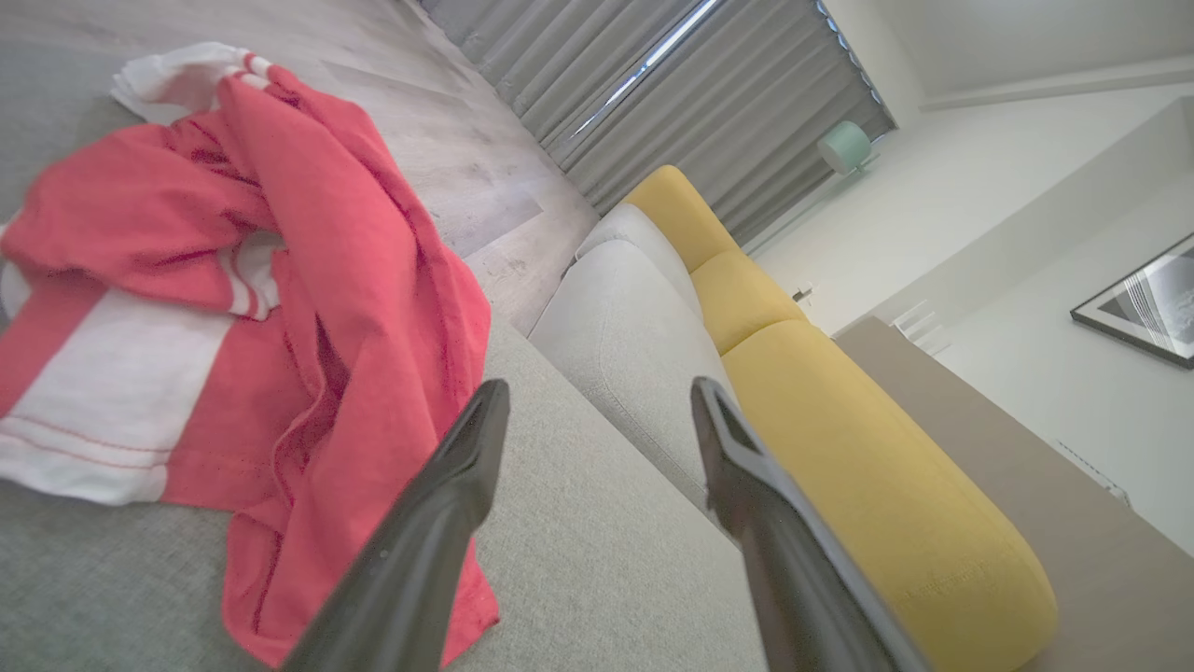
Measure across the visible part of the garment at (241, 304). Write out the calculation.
Real size ≈ 16.2 cm
Edge pixels: (101, 502), (371, 121)
Size in the image = √((371 - 101)² + (502 - 121)²) = 467 px
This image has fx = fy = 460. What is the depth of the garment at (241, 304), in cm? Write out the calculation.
Depth = focal length × real size / size in the image = 460 × 16.2 / 467 = 16.0 cm
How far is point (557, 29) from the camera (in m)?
3.11
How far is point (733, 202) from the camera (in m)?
3.47
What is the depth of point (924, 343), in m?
1.76
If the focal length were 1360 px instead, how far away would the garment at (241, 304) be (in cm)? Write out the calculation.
Depth = focal length × real size / size in the image = 1360 × 16.2 / 467 = 47.2 cm
